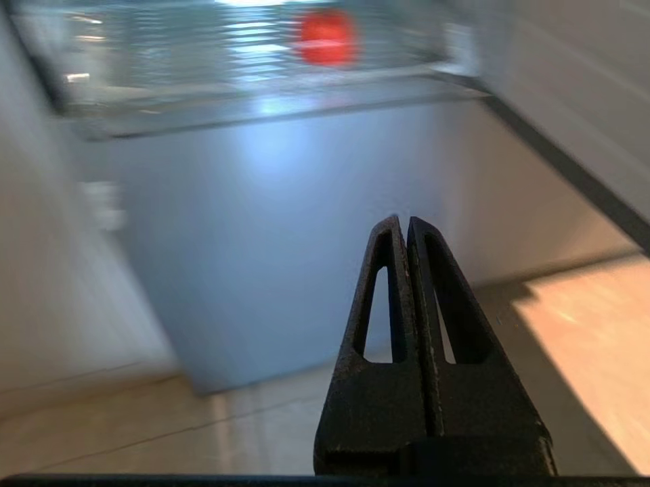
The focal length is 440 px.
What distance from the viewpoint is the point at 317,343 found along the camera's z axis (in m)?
1.10

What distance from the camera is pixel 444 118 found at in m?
0.73

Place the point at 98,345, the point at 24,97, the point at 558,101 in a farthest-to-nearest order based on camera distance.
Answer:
1. the point at 98,345
2. the point at 24,97
3. the point at 558,101

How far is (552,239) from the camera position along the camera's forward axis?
3.894 feet

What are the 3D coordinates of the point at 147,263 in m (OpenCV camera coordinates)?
(-0.299, 0.034, 0.775)

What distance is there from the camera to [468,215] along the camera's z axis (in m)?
0.99

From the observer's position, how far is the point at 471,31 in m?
0.55

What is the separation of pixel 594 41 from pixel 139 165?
58.1 centimetres

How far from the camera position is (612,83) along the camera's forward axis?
359 millimetres

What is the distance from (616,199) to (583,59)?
5.29 inches

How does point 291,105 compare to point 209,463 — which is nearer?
point 291,105

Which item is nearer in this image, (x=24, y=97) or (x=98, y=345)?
(x=24, y=97)

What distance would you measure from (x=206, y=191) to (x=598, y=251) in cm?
122.7

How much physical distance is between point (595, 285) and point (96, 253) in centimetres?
139.3

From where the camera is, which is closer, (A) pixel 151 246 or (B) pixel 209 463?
(A) pixel 151 246

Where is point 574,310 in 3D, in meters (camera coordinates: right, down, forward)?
(0.774, 0.209, 1.286)

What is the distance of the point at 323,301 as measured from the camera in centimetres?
98.5

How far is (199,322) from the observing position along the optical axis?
918 millimetres

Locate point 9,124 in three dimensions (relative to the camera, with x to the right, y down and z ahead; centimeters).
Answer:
(-43.8, -16.7, 65.3)

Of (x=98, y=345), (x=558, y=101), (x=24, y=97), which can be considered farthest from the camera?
(x=98, y=345)

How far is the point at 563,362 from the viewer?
1.18m

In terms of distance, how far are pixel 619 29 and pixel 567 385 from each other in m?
1.06

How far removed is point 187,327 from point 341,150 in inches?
19.11
